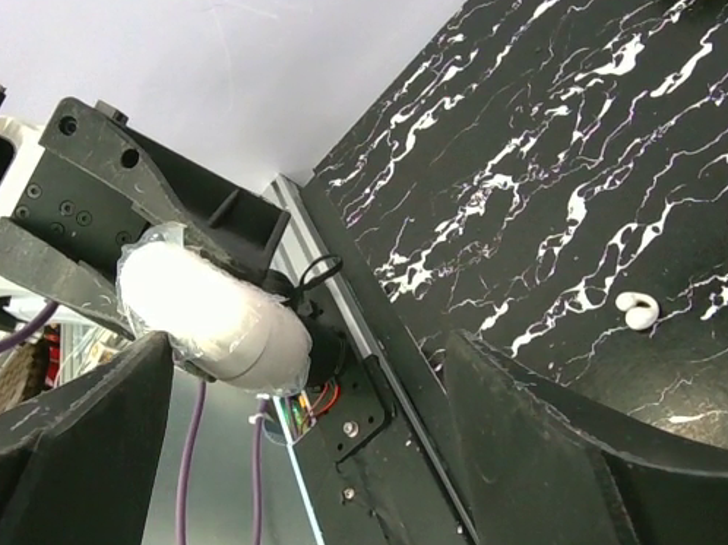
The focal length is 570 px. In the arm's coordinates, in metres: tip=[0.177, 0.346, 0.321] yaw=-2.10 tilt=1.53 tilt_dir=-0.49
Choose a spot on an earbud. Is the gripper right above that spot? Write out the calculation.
Earbud: at (641, 309)
Spot straight below the gripper: (307, 339)
Offset right in the picture ~ 0.027 m
Offset up in the picture ~ 0.133 m
Picture right, in the arm's axes = (cos(yaw), sin(yaw)) = (cos(-2.10), sin(-2.10)) = (-0.505, -0.863)
Picture up, in the arm's axes = (-sin(yaw), cos(yaw)) = (0.863, -0.505)
Move = offset right * picture right + offset up * picture up = 0.027 * (-0.505, -0.863) + 0.133 * (0.863, -0.505) = (0.101, -0.090) m
Target = tip + move = (0.177, 0.346) + (0.101, -0.090) = (0.278, 0.256) m
Length of the move = sqrt(0.101**2 + (-0.090)**2) = 0.135 m
Lined up (within 0.02 m)? 0.135 >= 0.02, so no
